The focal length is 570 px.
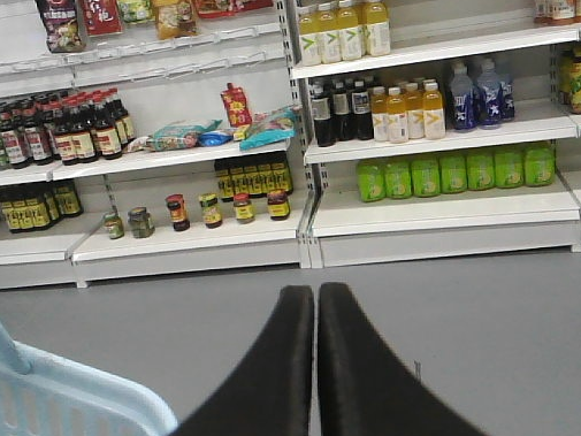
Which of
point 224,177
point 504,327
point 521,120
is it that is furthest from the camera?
point 224,177

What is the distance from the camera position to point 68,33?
2.189 metres

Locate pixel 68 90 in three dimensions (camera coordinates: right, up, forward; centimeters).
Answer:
(-91.3, 52.8, 235.9)

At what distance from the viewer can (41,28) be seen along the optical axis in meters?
2.285

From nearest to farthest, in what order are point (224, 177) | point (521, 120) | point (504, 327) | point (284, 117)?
point (504, 327)
point (521, 120)
point (284, 117)
point (224, 177)

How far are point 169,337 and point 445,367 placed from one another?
0.868 metres

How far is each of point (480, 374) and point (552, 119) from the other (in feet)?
3.023

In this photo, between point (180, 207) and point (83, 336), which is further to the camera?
point (180, 207)

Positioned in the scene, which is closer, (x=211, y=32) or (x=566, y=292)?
(x=566, y=292)

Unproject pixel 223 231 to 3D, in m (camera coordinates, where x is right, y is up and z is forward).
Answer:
(-0.250, -0.051, 2.144)

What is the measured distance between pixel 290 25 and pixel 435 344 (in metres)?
1.241

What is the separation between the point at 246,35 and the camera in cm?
213.5

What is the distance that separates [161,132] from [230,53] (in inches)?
16.03

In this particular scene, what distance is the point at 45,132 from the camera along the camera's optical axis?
7.276 feet

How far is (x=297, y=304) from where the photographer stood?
107 mm

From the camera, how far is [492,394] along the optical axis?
4.539 ft

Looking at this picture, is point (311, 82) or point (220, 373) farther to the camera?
point (311, 82)

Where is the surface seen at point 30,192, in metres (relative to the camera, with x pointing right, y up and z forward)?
(-1.084, 0.108, 2.428)

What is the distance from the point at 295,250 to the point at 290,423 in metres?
1.983

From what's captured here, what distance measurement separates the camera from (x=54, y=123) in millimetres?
2150

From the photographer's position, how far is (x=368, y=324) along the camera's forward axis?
3.84 inches

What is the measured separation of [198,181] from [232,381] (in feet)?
7.712

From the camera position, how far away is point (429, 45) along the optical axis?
72.49 inches
